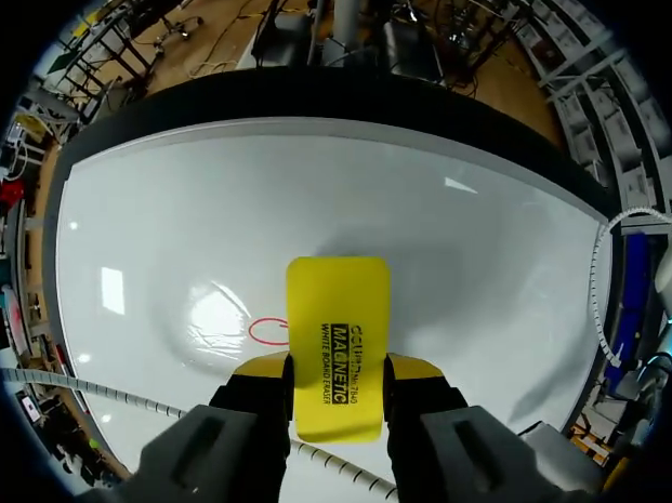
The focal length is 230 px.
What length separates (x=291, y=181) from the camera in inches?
5.75

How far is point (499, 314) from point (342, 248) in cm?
14.2

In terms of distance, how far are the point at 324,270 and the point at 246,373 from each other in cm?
5.3

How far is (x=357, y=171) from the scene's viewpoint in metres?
0.147

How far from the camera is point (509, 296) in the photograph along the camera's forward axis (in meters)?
0.149

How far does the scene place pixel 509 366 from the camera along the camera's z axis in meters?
0.149

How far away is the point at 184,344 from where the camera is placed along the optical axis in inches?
5.57

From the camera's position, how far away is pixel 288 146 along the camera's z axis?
0.146 metres

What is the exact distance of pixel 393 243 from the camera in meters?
0.147

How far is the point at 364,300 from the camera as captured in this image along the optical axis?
3.66 inches

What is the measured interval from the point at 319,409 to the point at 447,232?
0.138 m

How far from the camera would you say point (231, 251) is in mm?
144

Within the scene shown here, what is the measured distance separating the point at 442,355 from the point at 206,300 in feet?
0.590

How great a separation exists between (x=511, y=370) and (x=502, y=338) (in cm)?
4.7

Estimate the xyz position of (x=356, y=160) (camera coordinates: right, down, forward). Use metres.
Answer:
(0.014, -0.062, 0.147)

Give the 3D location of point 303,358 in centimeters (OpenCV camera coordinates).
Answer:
(-1.4, 4.7, 9.1)

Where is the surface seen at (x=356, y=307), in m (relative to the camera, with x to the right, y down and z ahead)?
(0.009, 0.023, 0.093)

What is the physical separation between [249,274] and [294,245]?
37 millimetres
